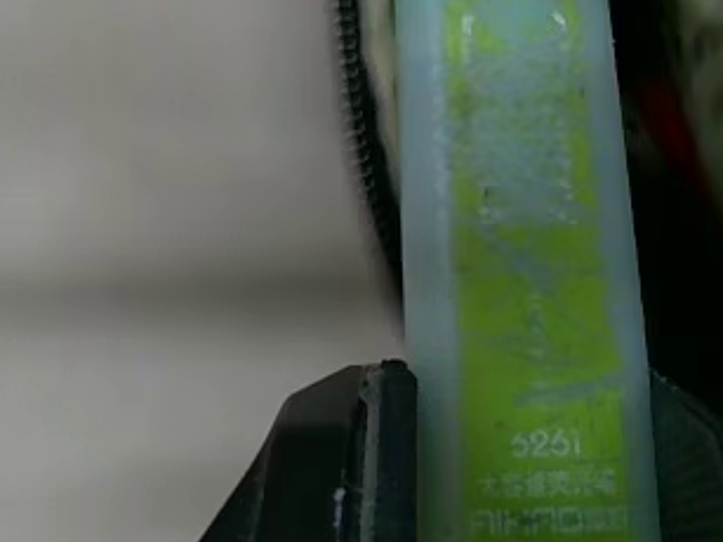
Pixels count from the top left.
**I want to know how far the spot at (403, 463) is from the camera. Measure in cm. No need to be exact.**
8

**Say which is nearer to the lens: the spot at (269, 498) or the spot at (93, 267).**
spot at (269, 498)

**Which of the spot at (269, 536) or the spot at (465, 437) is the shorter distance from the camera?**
spot at (269, 536)

